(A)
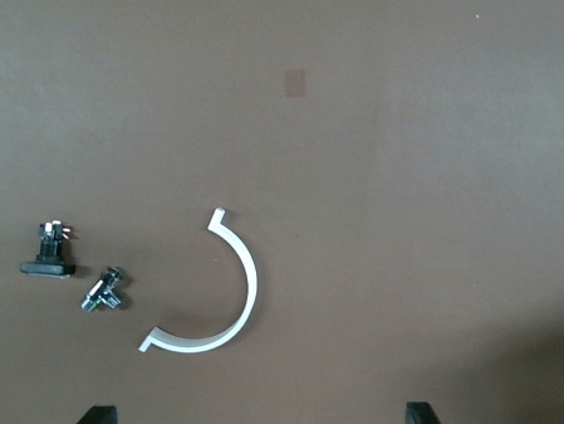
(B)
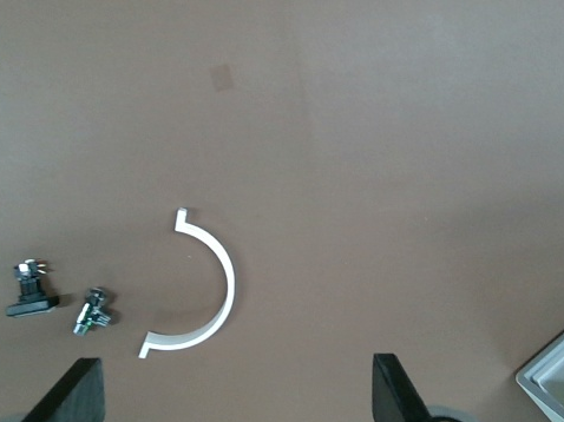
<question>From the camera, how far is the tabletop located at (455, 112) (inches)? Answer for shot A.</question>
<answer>Around 21.7 inches</answer>
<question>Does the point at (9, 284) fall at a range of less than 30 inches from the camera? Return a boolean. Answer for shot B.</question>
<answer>True</answer>
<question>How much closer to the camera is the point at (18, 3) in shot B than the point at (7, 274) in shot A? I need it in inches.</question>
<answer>3.6 inches</answer>
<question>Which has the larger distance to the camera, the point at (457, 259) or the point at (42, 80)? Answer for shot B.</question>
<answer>The point at (457, 259)</answer>
